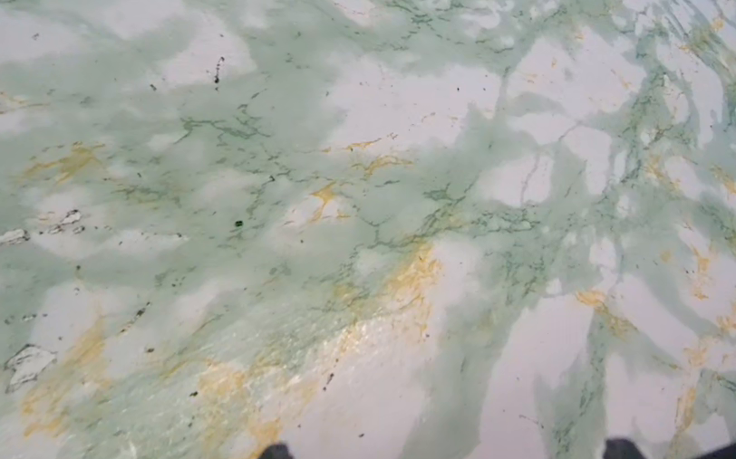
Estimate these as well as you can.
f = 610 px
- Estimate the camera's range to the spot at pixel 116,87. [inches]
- Estimated at 8.9 in.
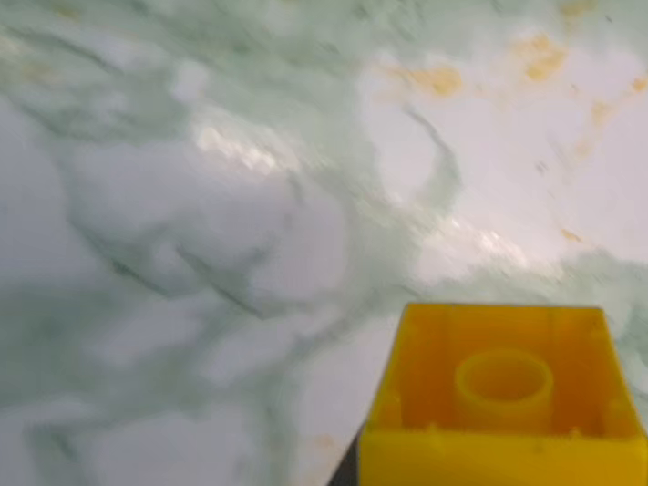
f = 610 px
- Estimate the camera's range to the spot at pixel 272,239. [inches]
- Estimated at 6.0 in.
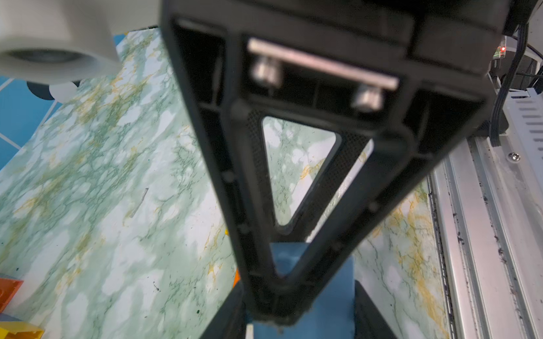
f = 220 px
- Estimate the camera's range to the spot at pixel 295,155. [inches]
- Estimated at 11.1 in.
